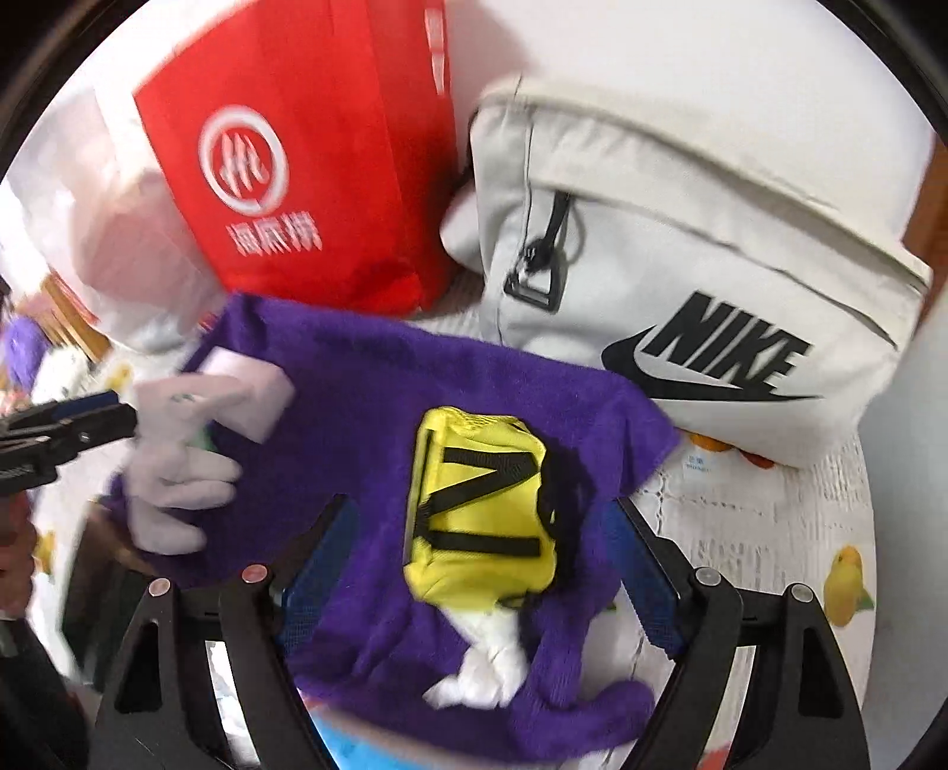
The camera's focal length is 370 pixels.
<question>Now find how far the yellow pouch at (480, 510) is from the pale grey bag at (682, 237). A rough figure will do.</question>
<answer>16 centimeters</answer>
<question>What's the yellow pouch's width? A rough figure will do.</question>
<answer>7 centimeters</answer>
<question>Estimate the distance between the camera and the yellow pouch. A rough figure will do.</question>
<answer>17 centimeters</answer>
